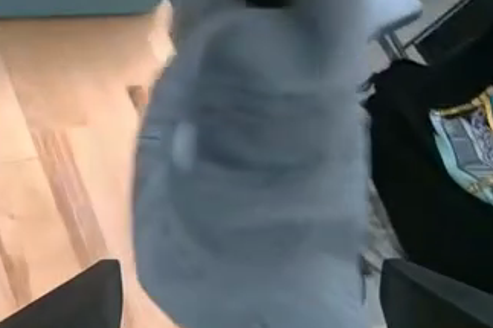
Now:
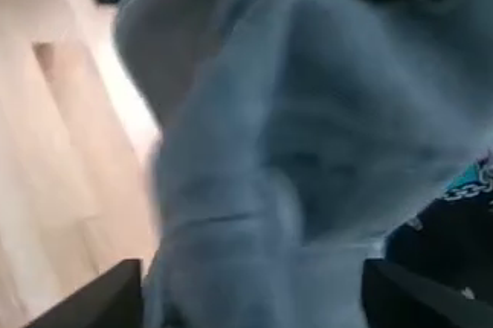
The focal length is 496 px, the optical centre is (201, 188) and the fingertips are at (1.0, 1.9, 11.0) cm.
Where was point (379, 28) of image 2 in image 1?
[268, 27]
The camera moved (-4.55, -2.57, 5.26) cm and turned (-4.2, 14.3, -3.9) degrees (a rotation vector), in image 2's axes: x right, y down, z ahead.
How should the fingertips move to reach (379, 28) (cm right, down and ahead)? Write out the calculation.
Same point in image 1: (268, 27)
Lens distortion: small
With the camera's turn undone = (268, 27) rotated by (4.2, -14.3, 3.9) degrees = (156, -13)
Parallax in x = 156 - 379 = -223 px
Pixels from centre = 156 - 201 = -45 px
Depth = (focal length * move right - pixels from centre * move ahead) / parallax = (496 * (-4.55) - (-45) * 5.26) / (-223) = (-2256.8 - (-236.7)) / (-223) = -2020.1 / (-223) = 9.1 cm
Right of the camera = (x - centre x) * depth / focal length = (379 - 201) * 9.1 / 496 = 3.3 cm
Down from the camera = (y - centre y) * depth / focal length = (28 - 188) * 9.1 / 496 = -2.9 cm
Offset = (right, down, depth) - fingertips = (3.3, -2.9, 9.1) - (1.0, 1.9, 11.0) = (2.3, -4.8, -1.9) cm
If I closed now, would that point be between the fingertips? no
